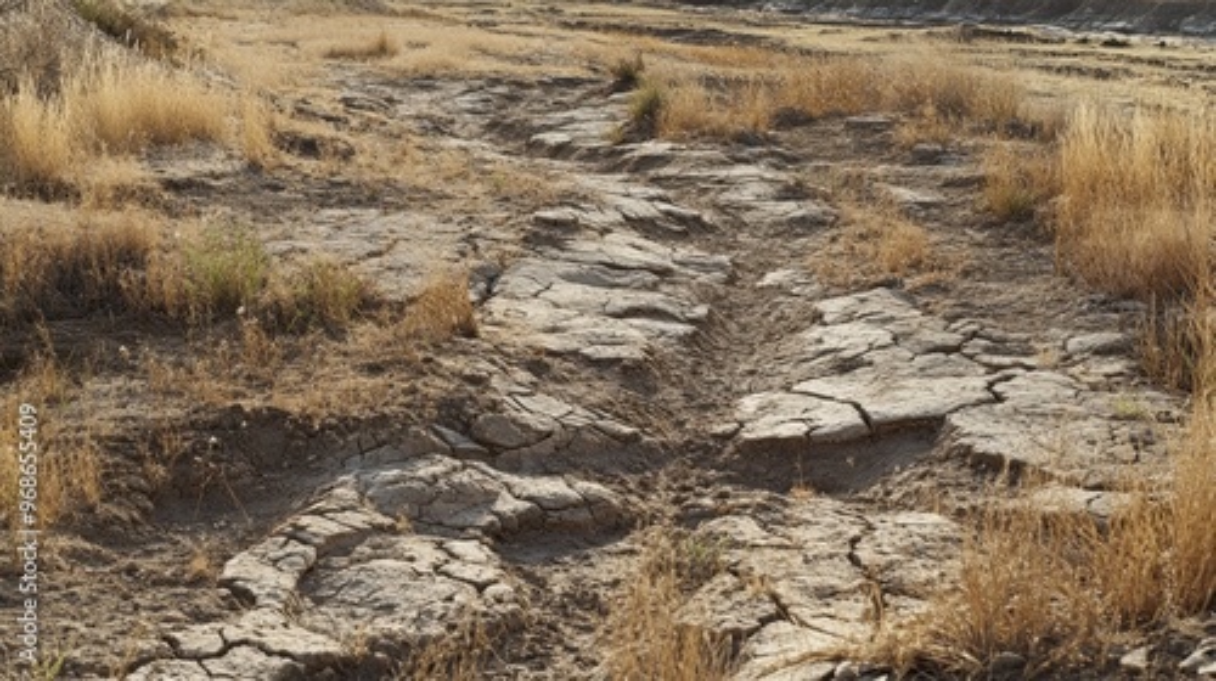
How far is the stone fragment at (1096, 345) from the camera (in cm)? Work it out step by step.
Endpoints: (1063, 346), (1129, 341)
Physical size ≈ 30.6 cm
Apparent size = √((1129 - 1063)² + (346 - 341)²) = 66 px
Focal length ≈ 1430 px
Depth = focal length · physical size / apparent size = 1430 · 30.6 / 66 = 663.0 cm
